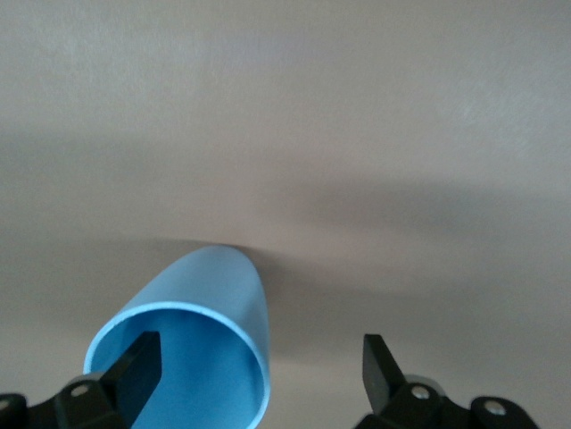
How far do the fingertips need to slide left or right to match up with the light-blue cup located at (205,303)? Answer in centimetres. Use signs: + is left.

+2.4

